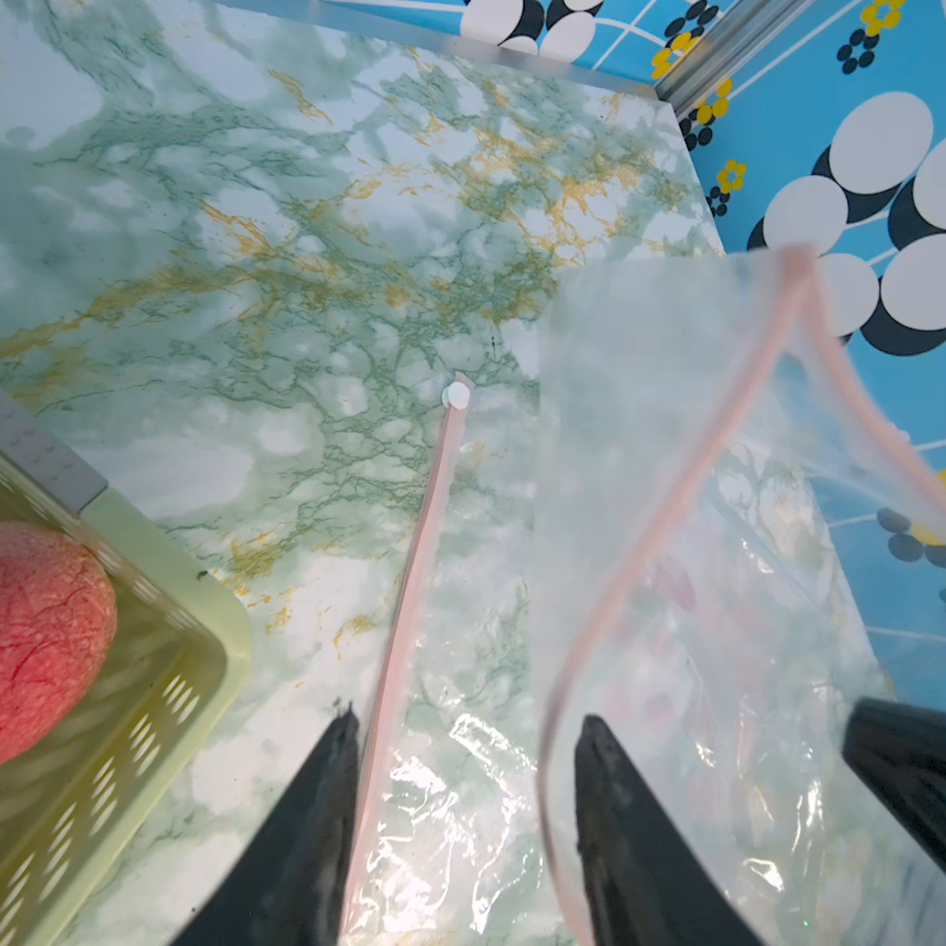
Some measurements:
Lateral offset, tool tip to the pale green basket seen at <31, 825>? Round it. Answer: left by 6 in
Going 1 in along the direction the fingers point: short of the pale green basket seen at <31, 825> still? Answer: yes
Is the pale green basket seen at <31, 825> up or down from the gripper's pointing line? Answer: down
